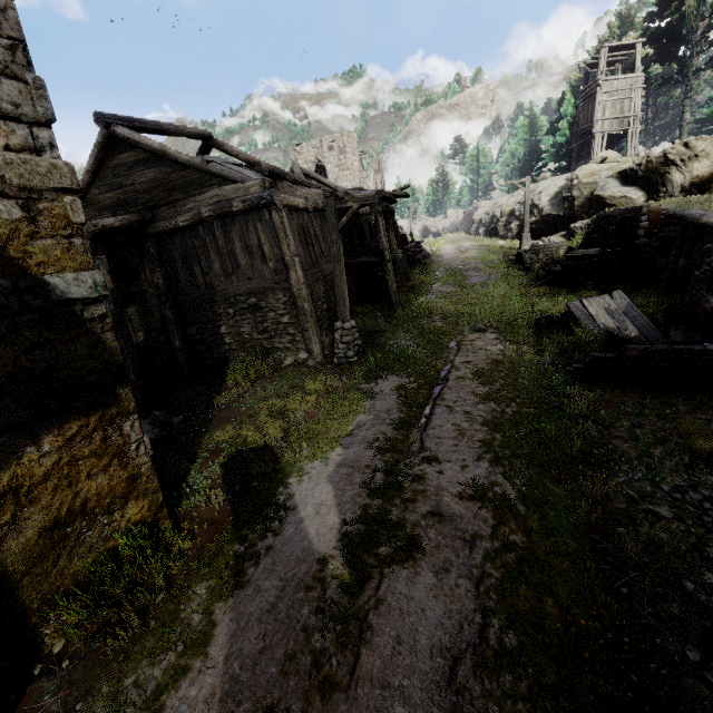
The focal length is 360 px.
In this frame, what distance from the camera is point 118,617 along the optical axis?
15.1 feet

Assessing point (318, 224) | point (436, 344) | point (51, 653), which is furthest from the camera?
point (318, 224)

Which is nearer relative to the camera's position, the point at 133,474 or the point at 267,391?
the point at 133,474

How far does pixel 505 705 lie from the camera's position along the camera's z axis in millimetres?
3232

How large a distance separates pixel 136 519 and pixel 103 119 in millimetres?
11697

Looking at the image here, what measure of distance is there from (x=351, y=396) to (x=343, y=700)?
6.09 meters

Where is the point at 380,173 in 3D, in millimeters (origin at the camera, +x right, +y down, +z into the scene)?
(2652, -20289, 39469)

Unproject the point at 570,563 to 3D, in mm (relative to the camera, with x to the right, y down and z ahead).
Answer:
(2627, 2532, 4367)

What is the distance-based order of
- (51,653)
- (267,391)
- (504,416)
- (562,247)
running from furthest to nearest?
(562,247) → (267,391) → (504,416) → (51,653)

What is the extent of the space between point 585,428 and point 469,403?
85.7 inches

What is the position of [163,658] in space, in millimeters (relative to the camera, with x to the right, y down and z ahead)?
(-2173, 3400, 4008)

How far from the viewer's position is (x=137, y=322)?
13078 mm

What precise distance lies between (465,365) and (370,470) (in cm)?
462

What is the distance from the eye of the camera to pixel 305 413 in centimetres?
873

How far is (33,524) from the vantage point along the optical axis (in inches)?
166

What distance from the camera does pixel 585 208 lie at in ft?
81.6

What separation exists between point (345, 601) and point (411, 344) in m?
8.17

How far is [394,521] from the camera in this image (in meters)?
5.28

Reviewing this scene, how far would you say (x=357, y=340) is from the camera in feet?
37.3

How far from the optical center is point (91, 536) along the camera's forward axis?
4.81 meters

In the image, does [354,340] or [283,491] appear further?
[354,340]

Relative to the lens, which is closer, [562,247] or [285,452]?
[285,452]

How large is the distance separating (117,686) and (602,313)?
41.2 feet
